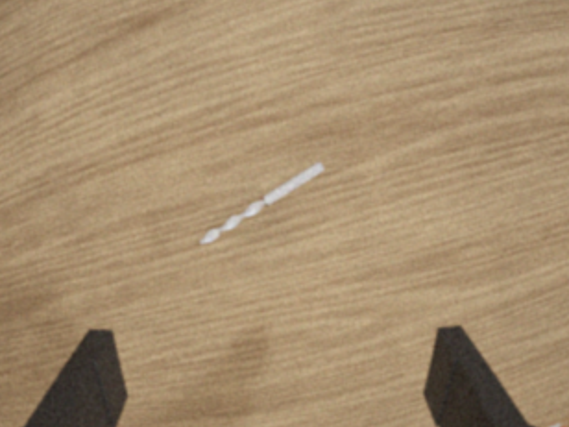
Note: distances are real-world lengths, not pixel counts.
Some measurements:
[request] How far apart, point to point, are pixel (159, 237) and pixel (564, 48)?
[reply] approx. 21.8 cm
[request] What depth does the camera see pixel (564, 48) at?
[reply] approx. 17.7 cm
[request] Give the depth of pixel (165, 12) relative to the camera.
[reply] approx. 17.2 cm
